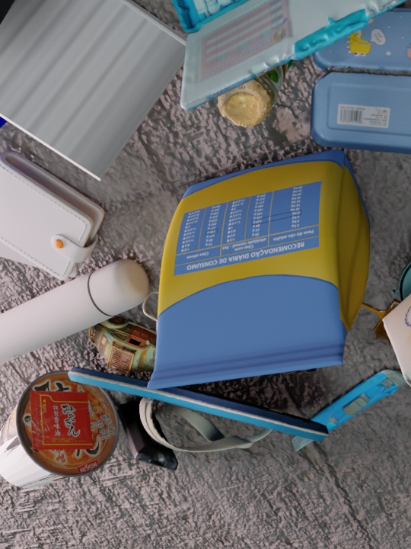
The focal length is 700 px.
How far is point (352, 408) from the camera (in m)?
0.750
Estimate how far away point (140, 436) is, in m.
0.748
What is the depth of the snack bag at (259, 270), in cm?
56.7
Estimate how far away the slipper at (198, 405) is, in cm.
74.4
